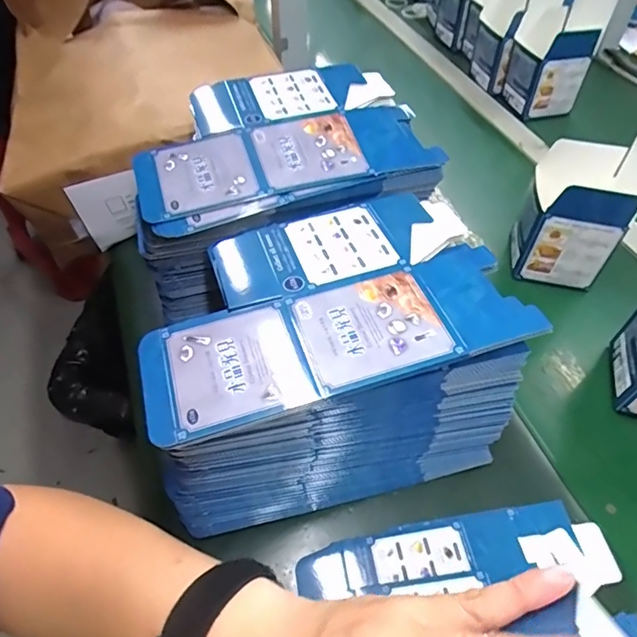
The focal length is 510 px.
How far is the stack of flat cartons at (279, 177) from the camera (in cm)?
47.6
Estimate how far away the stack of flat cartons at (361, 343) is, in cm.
35.6
